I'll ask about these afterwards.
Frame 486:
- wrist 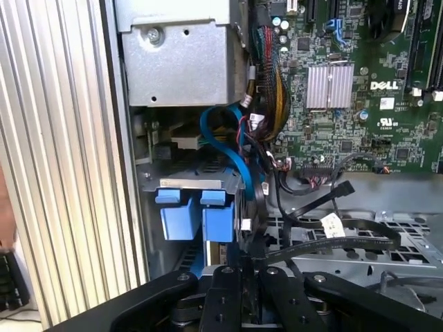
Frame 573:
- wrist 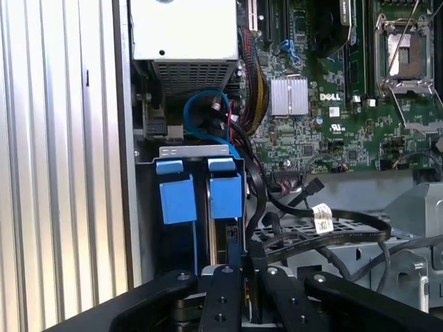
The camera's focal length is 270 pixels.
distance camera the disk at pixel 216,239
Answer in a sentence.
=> I'd estimate 182 millimeters.
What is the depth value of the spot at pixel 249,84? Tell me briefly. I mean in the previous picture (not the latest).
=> About 291 millimeters from the camera.
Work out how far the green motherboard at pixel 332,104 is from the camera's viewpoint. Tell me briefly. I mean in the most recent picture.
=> Roughly 327 millimeters.
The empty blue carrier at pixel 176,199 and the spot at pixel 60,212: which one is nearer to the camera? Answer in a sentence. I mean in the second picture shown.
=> It looks like the empty blue carrier at pixel 176,199 is nearer.
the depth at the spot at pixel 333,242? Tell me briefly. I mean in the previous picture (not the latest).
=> About 193 millimeters from the camera.
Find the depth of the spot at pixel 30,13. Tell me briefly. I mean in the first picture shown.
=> Approximately 330 millimeters.
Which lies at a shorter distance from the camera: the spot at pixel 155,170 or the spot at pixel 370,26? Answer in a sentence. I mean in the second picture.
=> That would be the spot at pixel 155,170.
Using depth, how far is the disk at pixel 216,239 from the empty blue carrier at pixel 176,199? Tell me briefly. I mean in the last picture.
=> Around 38 millimeters, point to point.
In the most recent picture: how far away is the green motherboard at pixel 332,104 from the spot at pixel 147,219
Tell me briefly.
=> 253 millimeters
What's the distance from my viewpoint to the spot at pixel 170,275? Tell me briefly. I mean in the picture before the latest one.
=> Somewhere near 109 millimeters.
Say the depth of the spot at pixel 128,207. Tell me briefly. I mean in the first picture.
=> 189 millimeters.
